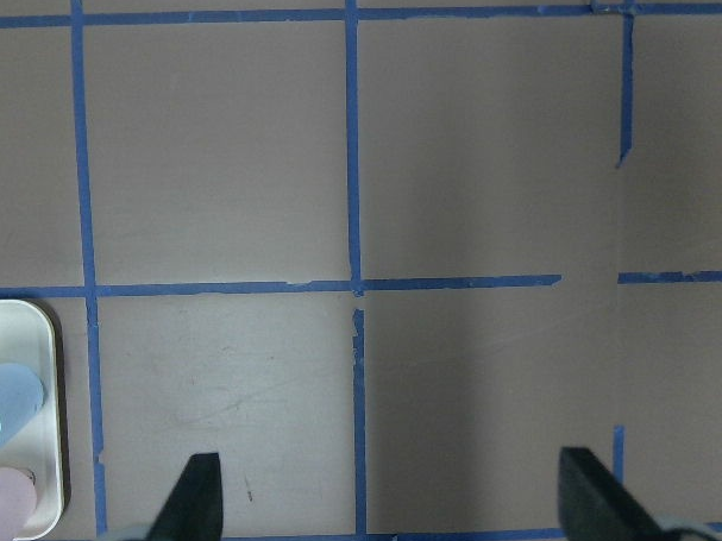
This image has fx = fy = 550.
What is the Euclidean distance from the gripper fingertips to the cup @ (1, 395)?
around 395mm
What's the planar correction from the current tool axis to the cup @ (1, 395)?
284mm to the left; 76mm down
